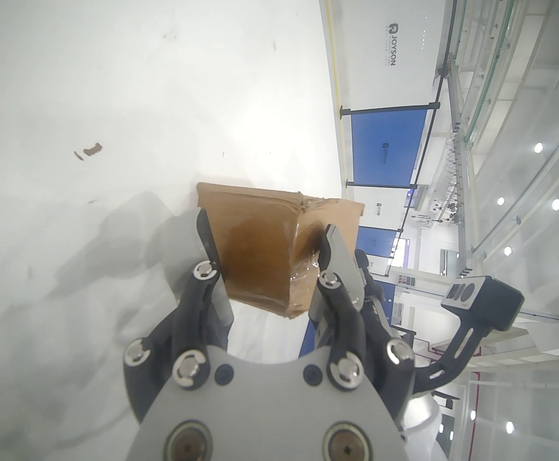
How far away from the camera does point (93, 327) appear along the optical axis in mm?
103

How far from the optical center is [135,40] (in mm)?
99

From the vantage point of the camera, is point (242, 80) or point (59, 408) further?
point (242, 80)

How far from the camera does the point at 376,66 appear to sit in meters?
2.39

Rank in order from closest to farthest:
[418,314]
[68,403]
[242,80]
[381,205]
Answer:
[68,403]
[242,80]
[381,205]
[418,314]

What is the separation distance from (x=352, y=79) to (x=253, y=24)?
3.21m

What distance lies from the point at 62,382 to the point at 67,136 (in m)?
0.12

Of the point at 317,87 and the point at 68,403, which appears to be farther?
the point at 317,87

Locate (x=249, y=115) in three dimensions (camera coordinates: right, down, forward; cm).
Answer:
(-2.1, -10.6, 19.1)

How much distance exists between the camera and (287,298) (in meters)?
0.12

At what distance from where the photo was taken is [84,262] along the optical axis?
0.317ft

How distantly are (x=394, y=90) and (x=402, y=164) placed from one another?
1217 mm

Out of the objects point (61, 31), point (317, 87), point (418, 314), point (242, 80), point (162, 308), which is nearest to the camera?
point (61, 31)

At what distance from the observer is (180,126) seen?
0.429ft

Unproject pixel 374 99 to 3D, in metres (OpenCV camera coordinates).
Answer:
(1.360, -1.747, 2.709)

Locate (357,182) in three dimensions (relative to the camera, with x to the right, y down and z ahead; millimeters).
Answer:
(1648, -923, 4005)

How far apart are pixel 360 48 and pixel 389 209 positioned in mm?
2955

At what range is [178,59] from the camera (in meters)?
0.12

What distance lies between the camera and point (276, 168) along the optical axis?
25.4 centimetres

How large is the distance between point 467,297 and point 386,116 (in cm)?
342.0

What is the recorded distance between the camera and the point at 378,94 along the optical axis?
8.622 feet
